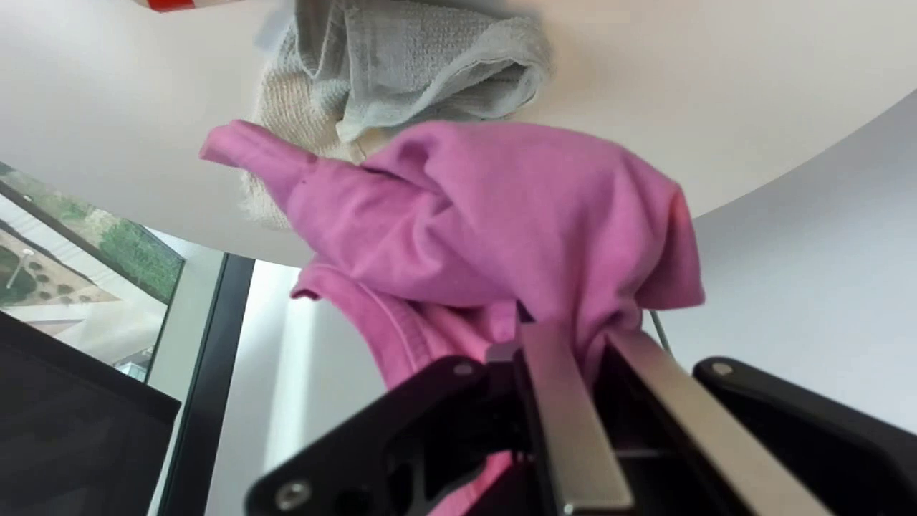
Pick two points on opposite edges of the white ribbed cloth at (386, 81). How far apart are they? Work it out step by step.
Real size ≈ 20.5 cm
Endpoints: (269, 65), (526, 102)
Size in the image = √((526 - 269)² + (102 - 65)²) = 260 px
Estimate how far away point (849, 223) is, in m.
0.794
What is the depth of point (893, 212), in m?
0.753
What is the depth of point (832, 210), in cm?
81.6
